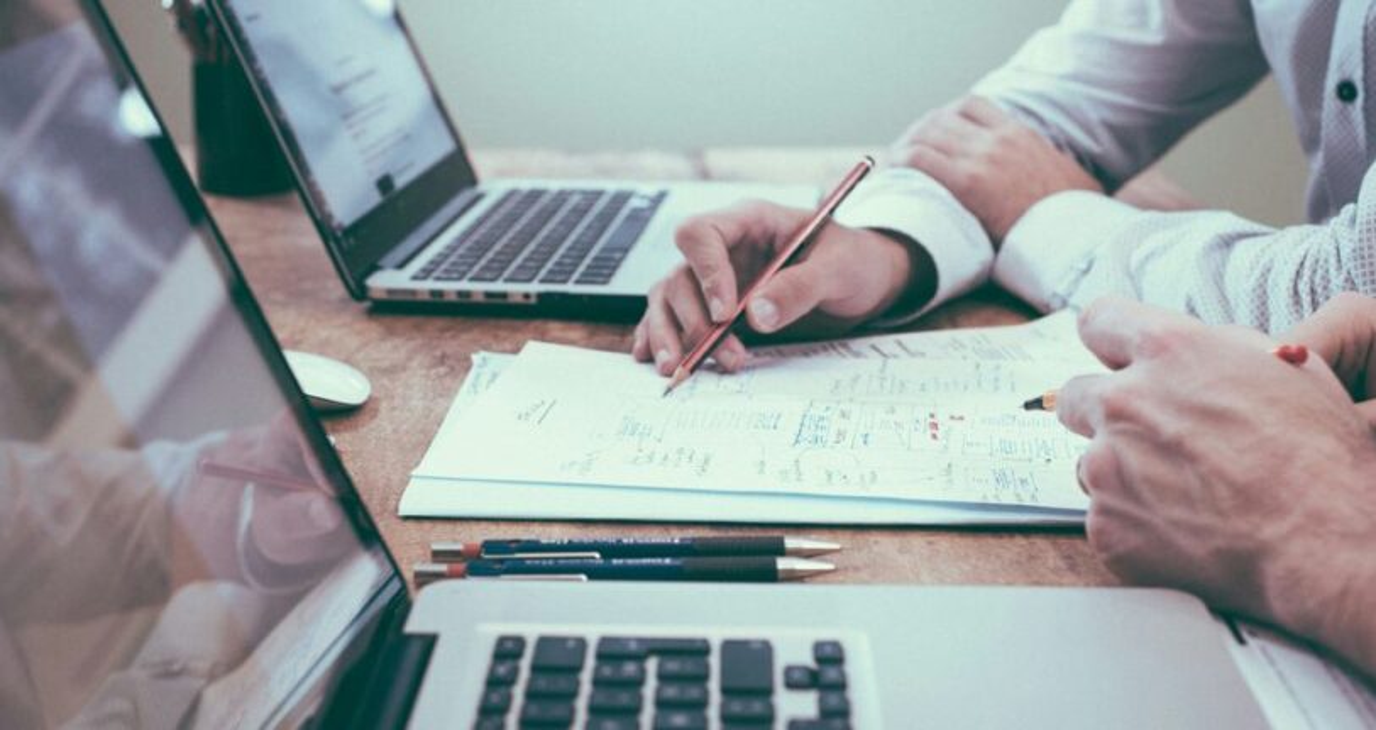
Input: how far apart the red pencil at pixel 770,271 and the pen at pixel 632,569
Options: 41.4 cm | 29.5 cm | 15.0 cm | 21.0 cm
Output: 21.0 cm
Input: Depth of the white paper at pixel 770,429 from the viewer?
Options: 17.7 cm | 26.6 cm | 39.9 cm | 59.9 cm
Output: 59.9 cm
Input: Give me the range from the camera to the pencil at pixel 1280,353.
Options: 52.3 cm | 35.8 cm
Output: 52.3 cm
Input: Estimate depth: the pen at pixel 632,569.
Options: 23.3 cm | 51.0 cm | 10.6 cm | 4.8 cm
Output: 51.0 cm
